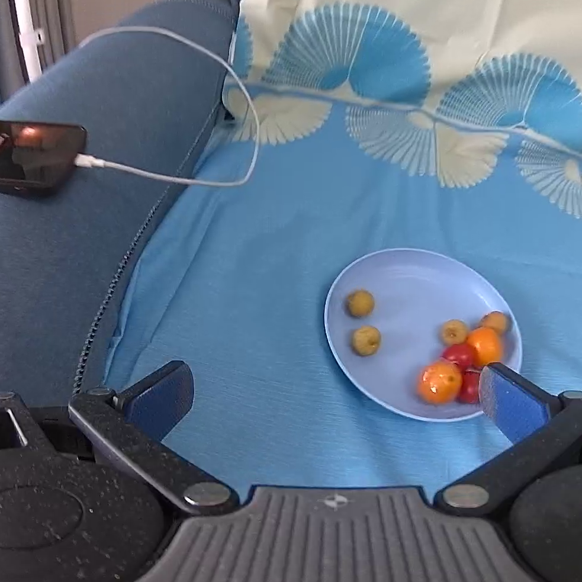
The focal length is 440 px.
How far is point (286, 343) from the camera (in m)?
0.383
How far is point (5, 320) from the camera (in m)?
0.215
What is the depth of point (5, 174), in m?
0.243
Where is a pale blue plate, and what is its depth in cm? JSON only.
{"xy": [422, 289], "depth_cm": 44.7}
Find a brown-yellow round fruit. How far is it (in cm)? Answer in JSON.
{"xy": [366, 338], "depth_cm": 37.9}
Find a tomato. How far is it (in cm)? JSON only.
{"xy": [439, 383], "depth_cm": 34.7}
